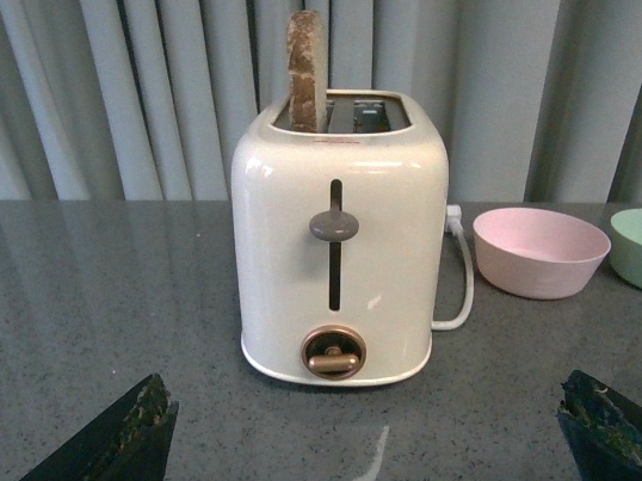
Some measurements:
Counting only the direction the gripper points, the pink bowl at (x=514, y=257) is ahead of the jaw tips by 270 millimeters.
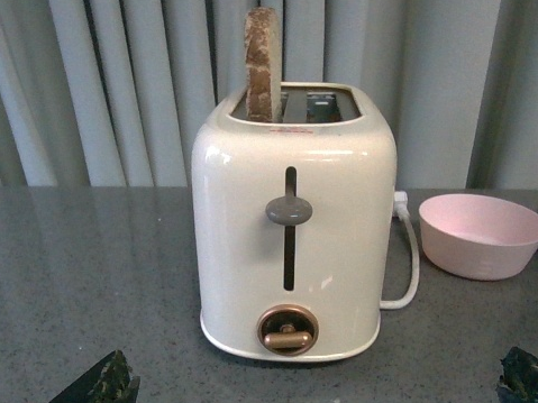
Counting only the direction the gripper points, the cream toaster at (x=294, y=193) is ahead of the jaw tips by 152 millimeters.
